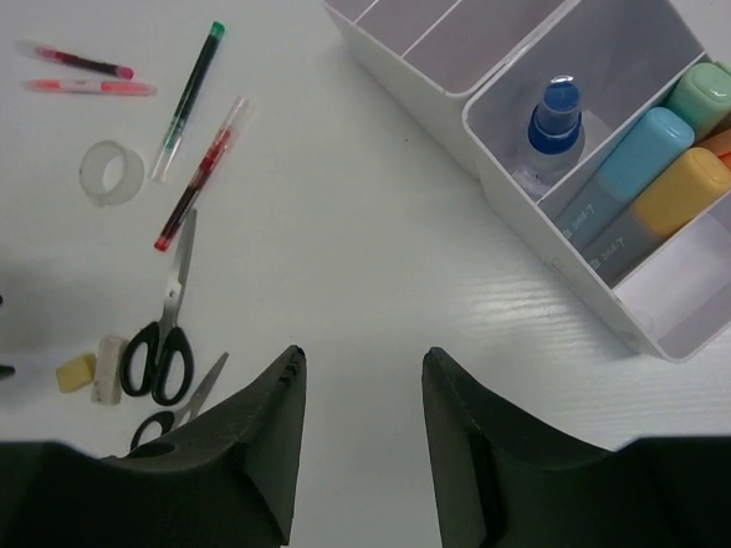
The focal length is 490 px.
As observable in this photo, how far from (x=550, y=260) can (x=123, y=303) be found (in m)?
0.34

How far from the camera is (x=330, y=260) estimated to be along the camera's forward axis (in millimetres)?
360

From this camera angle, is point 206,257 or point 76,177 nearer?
point 206,257

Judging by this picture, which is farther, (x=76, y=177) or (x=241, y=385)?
(x=76, y=177)

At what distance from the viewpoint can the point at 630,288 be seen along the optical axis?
0.30m

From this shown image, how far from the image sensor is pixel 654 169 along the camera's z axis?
21.9 centimetres

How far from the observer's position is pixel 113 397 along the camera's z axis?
1.290 feet

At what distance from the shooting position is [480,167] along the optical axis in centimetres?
24.6

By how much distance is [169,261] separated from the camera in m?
0.40

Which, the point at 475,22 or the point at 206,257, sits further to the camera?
the point at 206,257

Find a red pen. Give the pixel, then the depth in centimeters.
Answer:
(199, 173), 39.4 centimeters

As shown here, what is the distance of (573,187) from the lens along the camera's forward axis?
0.24 metres

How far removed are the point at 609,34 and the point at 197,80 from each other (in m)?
0.31

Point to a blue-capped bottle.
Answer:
[551, 129]

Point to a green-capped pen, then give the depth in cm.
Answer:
(192, 98), 40.7 cm

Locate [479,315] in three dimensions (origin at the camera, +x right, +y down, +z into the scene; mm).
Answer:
(76, 27, 325)

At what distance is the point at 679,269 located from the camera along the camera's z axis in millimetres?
290

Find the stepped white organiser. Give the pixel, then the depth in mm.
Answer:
[514, 191], 222 mm

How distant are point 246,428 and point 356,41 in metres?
0.28

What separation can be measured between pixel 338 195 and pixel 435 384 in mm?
263

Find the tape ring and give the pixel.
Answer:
(112, 173)

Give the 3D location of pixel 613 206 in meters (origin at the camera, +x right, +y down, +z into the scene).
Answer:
(0.127, -0.034, 0.247)
